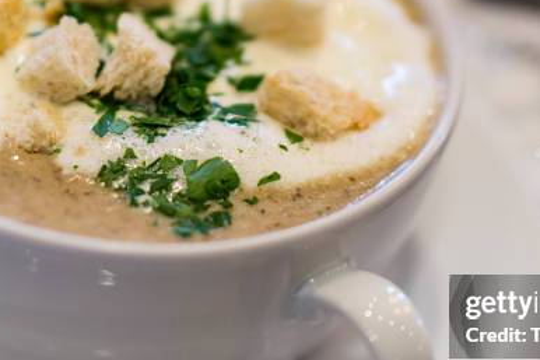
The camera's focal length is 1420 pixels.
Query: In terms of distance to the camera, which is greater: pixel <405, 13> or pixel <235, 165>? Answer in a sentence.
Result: Pixel <405, 13>, it's more distant.
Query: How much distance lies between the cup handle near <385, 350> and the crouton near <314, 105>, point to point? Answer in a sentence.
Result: The distance is about 52 mm.
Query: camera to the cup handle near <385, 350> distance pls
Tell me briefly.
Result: Around 232 mm.
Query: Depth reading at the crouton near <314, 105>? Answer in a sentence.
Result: The camera is 259 mm from the crouton near <314, 105>.
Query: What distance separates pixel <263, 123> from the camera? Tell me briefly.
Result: About 262 mm.
